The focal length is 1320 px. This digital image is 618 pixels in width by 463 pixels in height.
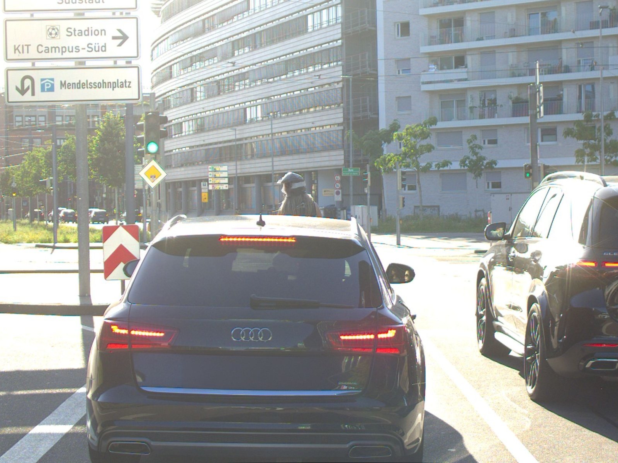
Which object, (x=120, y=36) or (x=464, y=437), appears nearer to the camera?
(x=464, y=437)

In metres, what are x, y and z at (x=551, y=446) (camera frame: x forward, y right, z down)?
(8.42, 1.55, 1.36)

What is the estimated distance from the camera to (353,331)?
6654mm

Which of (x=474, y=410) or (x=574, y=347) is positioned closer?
(x=574, y=347)

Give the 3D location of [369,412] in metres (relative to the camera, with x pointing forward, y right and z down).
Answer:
(6.50, 0.30, 0.88)

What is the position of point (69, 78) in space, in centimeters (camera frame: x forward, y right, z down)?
(1934, -349, -222)

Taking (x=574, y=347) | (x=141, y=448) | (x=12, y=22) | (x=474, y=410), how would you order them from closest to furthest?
1. (x=141, y=448)
2. (x=574, y=347)
3. (x=474, y=410)
4. (x=12, y=22)

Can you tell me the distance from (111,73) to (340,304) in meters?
13.3

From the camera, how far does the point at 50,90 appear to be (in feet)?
63.4

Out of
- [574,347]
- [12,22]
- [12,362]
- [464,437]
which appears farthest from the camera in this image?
[12,22]

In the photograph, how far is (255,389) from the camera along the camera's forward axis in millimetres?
6558

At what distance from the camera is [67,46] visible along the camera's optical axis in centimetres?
1931

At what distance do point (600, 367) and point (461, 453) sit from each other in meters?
1.59

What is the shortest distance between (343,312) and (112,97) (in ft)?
43.4

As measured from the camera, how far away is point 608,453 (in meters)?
8.28

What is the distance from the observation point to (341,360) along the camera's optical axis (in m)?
6.55

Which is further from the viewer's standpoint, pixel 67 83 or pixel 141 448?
pixel 67 83

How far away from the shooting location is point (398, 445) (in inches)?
257

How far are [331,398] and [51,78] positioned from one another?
45.0 feet

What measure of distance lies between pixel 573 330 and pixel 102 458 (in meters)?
3.77

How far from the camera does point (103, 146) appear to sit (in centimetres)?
7365

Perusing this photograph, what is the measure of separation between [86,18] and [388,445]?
46.0ft

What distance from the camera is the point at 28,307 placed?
61.4ft
